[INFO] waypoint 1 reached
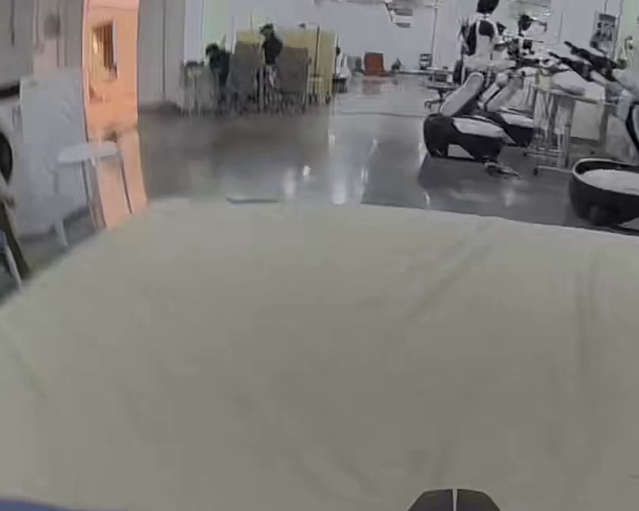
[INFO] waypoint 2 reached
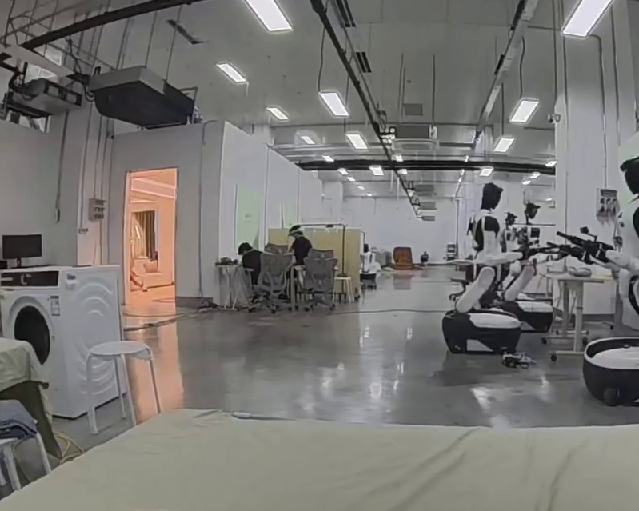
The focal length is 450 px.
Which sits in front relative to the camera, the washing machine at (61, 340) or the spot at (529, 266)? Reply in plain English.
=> I'd say the washing machine at (61, 340).
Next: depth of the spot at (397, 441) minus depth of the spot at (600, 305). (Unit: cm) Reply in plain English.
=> About -386.8cm.
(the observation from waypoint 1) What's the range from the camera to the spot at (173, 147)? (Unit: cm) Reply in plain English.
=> Roughly 473.6cm.
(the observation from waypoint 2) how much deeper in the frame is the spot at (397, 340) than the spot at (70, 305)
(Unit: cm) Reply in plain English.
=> The spot at (397, 340) sits 246.0cm further back.
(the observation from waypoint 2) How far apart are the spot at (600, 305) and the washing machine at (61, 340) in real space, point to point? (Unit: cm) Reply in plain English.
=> The distance is about 557.0cm.
